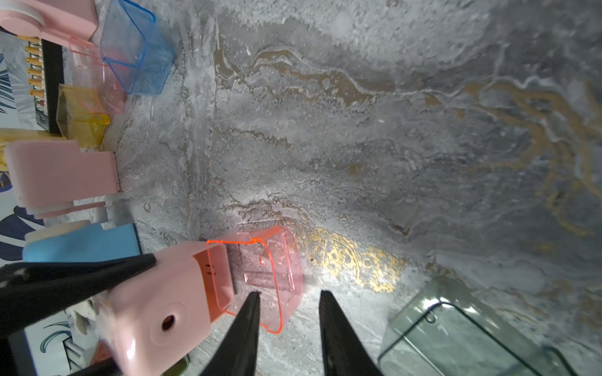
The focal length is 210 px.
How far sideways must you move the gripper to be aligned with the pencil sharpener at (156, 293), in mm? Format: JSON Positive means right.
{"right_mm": -83}

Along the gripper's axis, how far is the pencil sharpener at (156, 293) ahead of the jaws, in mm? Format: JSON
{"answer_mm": 23}

